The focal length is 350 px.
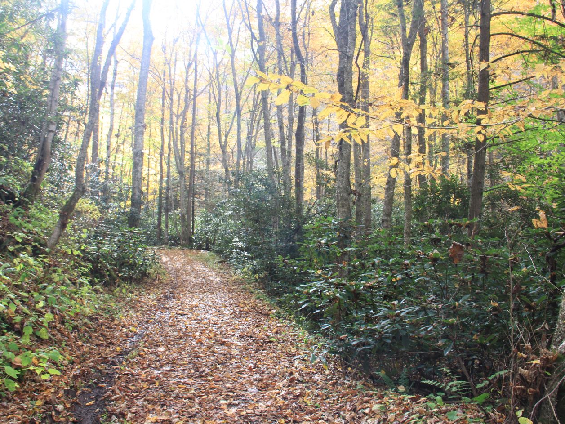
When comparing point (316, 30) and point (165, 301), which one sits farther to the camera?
point (316, 30)

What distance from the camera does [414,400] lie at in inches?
133

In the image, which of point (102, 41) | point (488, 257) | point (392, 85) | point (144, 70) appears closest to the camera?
point (488, 257)

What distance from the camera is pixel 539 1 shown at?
37.3 feet

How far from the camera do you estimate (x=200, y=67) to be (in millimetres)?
23165

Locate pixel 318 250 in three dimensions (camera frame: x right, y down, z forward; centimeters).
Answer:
(62, 67, 611)

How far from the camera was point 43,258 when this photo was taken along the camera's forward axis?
5.23m

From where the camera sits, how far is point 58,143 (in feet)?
29.4

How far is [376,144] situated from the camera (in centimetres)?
2238

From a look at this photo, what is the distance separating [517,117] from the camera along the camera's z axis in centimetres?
321

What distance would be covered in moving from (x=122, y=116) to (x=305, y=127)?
14963mm

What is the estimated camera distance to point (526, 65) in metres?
6.76

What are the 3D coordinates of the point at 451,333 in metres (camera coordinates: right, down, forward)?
(1.60, 1.16, 3.41)

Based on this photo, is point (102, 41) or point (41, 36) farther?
point (102, 41)

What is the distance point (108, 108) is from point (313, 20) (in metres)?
15.8

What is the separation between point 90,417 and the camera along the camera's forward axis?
11.2 feet

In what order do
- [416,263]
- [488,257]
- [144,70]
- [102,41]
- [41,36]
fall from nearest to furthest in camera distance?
[488,257], [416,263], [41,36], [102,41], [144,70]

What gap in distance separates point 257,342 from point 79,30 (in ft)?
65.9

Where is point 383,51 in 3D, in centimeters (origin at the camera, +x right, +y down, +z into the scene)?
(459, -733, 1618)

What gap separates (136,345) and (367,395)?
3.50 meters

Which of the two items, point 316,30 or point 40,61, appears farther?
point 316,30

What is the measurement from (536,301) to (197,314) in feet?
19.2

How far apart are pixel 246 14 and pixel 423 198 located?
527 inches
